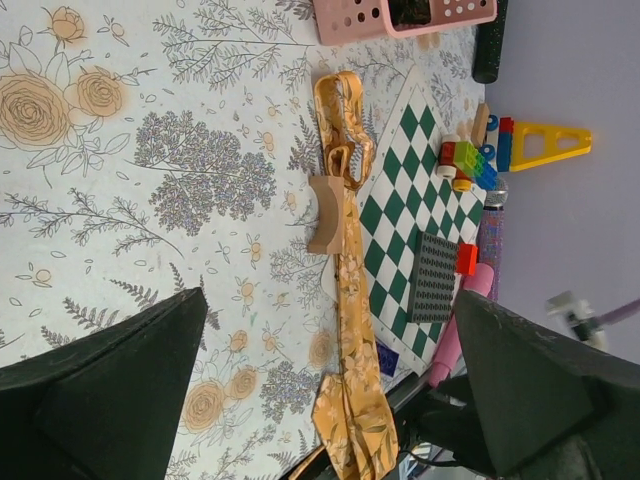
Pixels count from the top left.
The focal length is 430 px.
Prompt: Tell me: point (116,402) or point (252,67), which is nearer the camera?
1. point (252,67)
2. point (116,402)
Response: 2. point (116,402)

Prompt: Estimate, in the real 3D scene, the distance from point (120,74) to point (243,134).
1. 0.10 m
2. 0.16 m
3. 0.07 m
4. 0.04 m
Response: 1. 0.10 m

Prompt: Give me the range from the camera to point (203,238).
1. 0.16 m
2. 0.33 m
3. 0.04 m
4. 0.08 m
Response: 2. 0.33 m

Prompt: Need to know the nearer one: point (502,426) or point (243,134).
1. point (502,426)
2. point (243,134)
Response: 1. point (502,426)

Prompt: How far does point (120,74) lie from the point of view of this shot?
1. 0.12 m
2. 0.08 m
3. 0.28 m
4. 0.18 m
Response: 3. 0.28 m

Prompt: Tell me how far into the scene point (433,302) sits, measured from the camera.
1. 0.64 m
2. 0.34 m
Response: 1. 0.64 m

